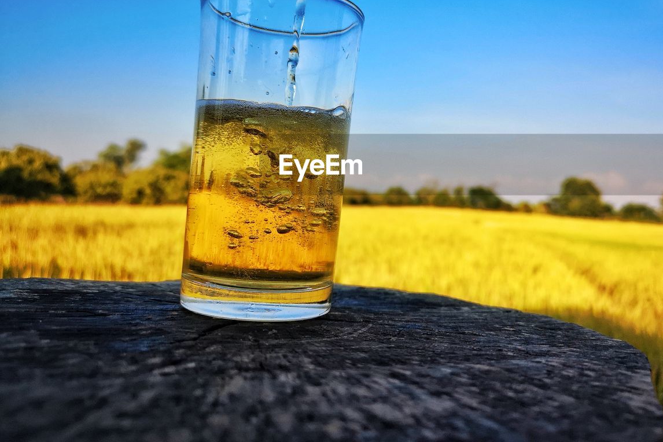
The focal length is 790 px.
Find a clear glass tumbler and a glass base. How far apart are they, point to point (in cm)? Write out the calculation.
Clear glass tumbler: pixel (249, 137), depth ≈ 31.2 cm
Glass base: pixel (254, 301), depth ≈ 31.2 cm
Difference across the image ≈ 6.4 cm
Depth difference = 31.2 - 31.2 = 0.0 cm
Total distance = sqrt(difference across the image^2 + depth difference^2) = sqrt(6.4^2 + 0.0^2) = 6.4 cm
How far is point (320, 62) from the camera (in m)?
0.32
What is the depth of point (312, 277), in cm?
32.3
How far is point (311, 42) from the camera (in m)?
0.32
